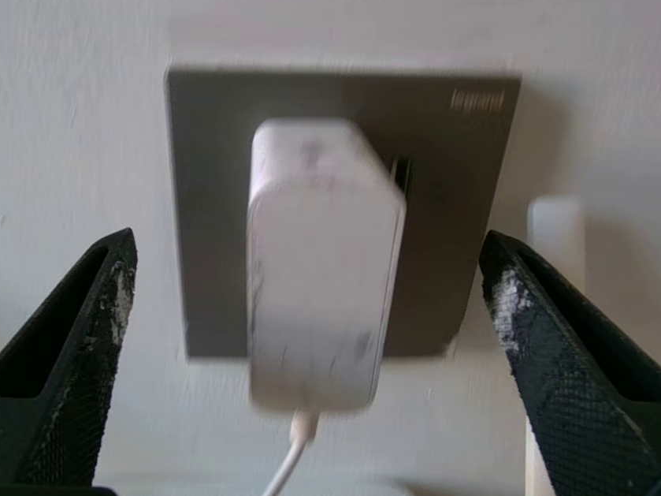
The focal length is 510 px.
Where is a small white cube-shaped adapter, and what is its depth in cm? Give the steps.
Position in the image: (326, 200)
Edge pixels: (247, 264), (396, 264)
Size in pixels = 396 - 247 = 149 px
Real size ~ 2.9 cm
Depth = focal length * real size / size in pixels = 510 * 2.9 / 149 = 9.9 cm
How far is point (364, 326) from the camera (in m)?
0.104
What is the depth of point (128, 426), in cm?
19.5
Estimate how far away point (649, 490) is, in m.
0.065
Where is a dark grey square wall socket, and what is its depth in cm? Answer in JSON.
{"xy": [432, 117], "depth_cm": 12.9}
